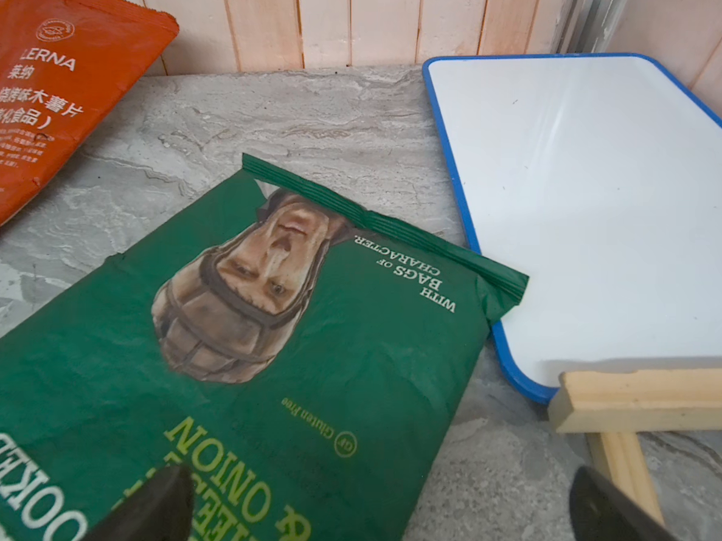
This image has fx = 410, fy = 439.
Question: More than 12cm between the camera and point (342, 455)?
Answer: yes

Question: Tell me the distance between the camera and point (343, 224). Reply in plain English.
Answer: I'd say 23.2cm.

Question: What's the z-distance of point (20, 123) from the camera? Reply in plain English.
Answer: Its depth is about 28.2cm.

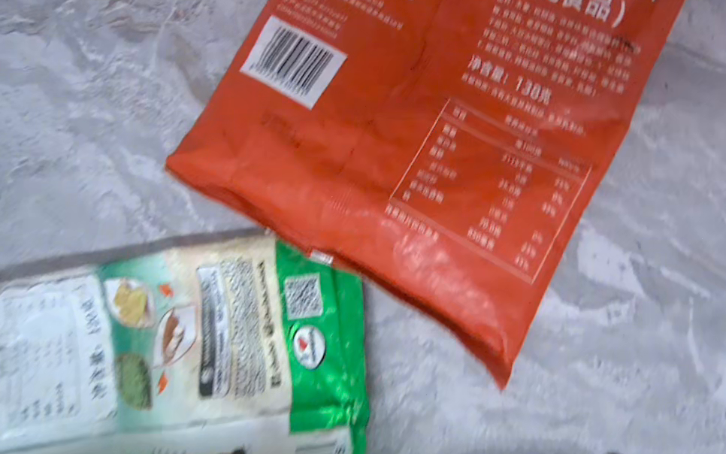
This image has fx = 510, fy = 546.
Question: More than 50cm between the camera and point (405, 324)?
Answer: no

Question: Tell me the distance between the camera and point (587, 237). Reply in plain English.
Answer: I'd say 23.3cm.

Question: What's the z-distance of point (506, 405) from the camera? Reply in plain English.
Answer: Its depth is about 23.9cm.

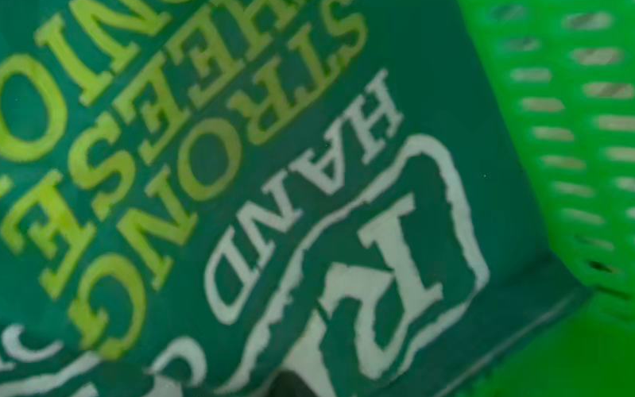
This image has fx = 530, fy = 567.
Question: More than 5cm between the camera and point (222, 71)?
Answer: yes

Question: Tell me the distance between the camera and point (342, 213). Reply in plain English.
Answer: I'd say 12.1cm.

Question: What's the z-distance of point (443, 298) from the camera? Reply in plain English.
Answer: Its depth is about 14.9cm.

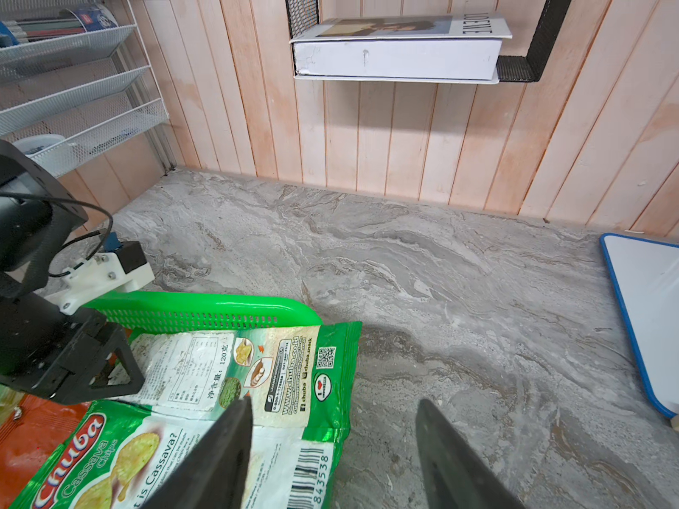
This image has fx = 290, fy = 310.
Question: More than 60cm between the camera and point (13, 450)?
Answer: no

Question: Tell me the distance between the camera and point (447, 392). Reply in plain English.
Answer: I'd say 35.1cm.

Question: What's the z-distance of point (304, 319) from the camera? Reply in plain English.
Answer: Its depth is about 31.8cm.

